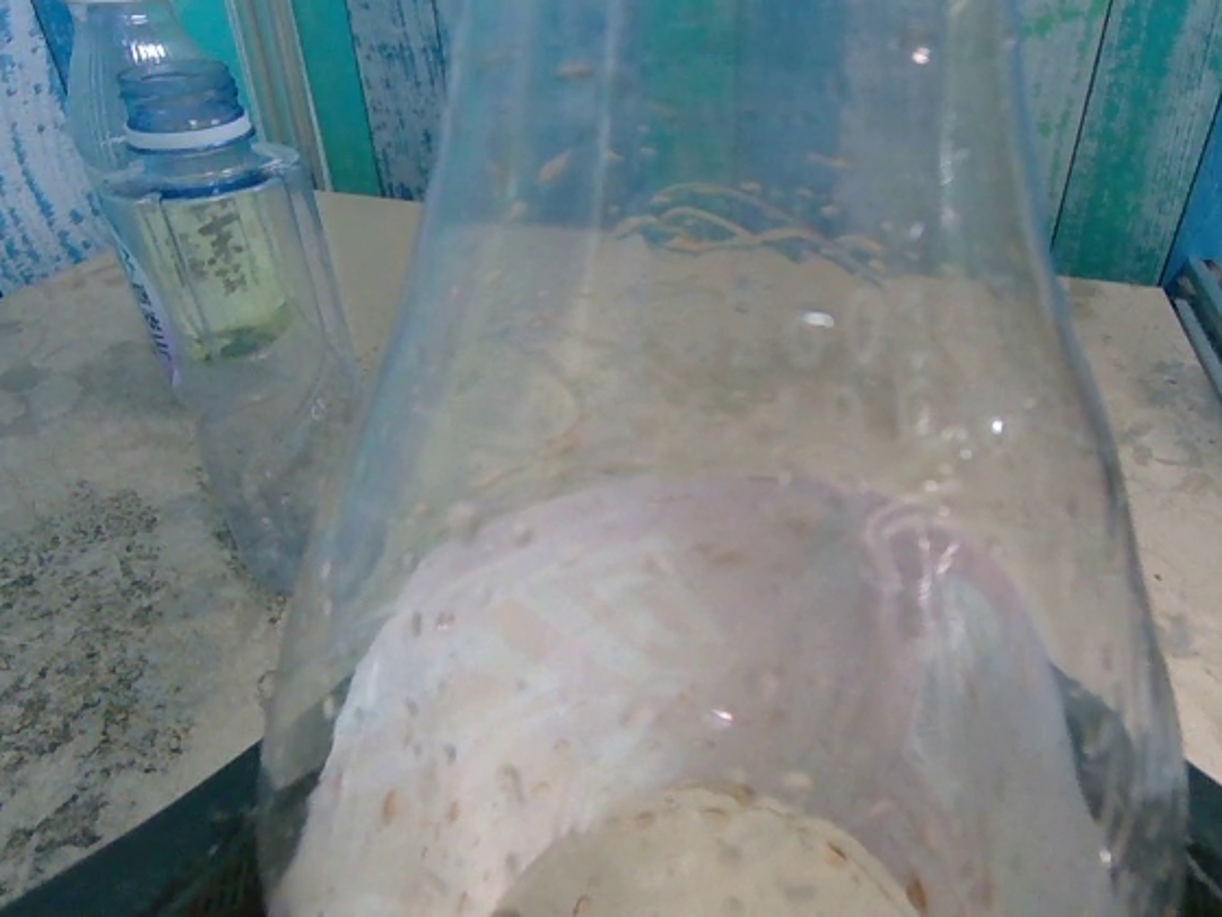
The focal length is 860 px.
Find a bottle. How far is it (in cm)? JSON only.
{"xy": [214, 212], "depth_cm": 23.4}
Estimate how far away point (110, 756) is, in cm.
25.6
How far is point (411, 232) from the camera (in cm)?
62.4
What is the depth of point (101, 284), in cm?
53.9
